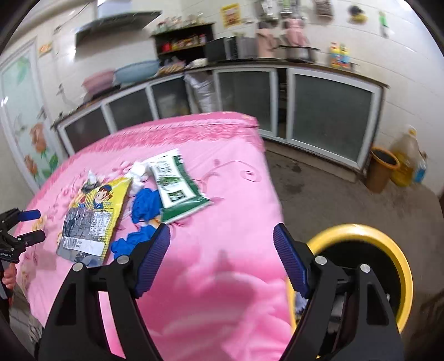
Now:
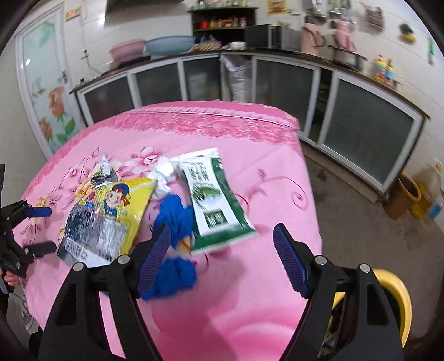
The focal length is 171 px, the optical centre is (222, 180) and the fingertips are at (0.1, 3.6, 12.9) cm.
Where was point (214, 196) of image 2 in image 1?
[176, 181]
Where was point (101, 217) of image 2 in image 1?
[91, 212]
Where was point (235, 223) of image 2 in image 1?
[193, 197]
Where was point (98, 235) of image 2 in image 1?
[89, 225]
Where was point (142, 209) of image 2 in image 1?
[122, 198]
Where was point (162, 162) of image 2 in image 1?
[135, 165]
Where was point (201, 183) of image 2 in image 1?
[165, 175]
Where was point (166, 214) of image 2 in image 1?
[141, 202]
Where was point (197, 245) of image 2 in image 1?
[165, 217]
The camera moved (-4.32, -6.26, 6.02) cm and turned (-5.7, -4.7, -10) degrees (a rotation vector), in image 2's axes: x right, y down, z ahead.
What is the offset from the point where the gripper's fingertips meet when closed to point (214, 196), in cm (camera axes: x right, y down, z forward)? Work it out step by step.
Same point in image 1: (176, 181)
Lens distortion: small
Without the rotation = (176, 181) rotated by (5.7, 4.7, 10) degrees = (192, 157)
Disparity in y = 157 - 196 = -39 px
Pixels from centre = 157 - 180 = -23 px
Depth = (focal length × move down - pixels from centre × move ahead) / disparity = (171 × (-6.26) - (-23) × 6.02) / (-39) = (-1070.46 - (-138.46)) / (-39) = -932 / (-39) = 23.9 cm
Right of the camera ≈ -1.0 cm
Down from the camera ≈ 2.1 cm
From the fingertips = (right, down, depth) - fingertips = (-1.0, 2.1, 23.9) - (0.1, 3.6, 12.9) = (-1.1, -1.5, 11.0) cm
Is that point where the fingertips would close? no
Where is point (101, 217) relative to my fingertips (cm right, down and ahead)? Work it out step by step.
Same point in image 1: (91, 212)
Lens distortion: too large to triangulate
Depth by eye ≈ 20.5 cm
Right of the camera ≈ -18.1 cm
Down from the camera ≈ 5.4 cm
From the fingertips = (right, down, depth) - fingertips = (-18.1, 5.4, 20.5) - (0.1, 3.6, 12.9) = (-18.2, 1.8, 7.6) cm
Is that point where the fingertips would close? no
